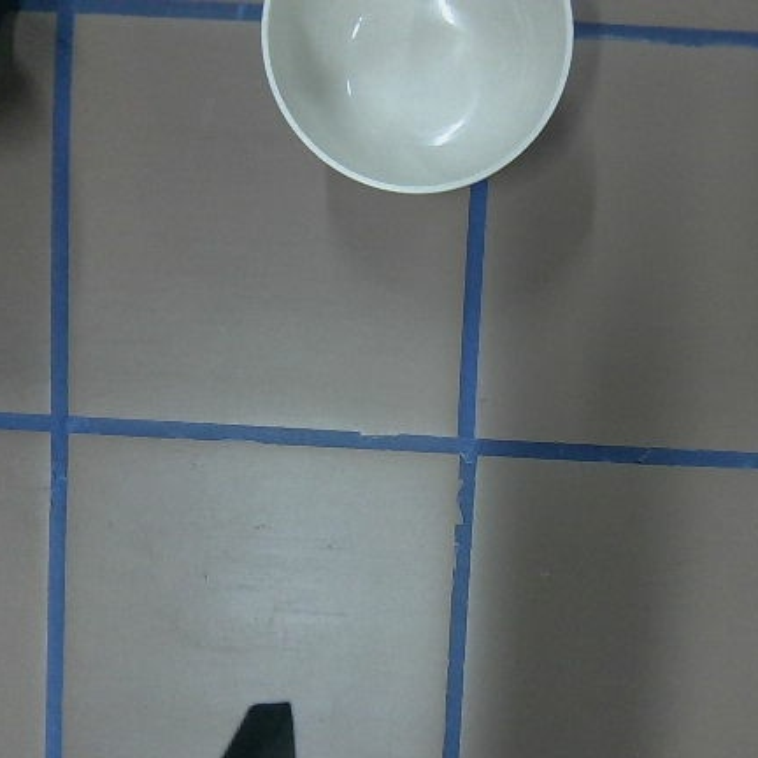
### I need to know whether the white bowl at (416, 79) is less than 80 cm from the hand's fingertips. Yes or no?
yes

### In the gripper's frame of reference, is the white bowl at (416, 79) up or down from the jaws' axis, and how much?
21.5 cm up

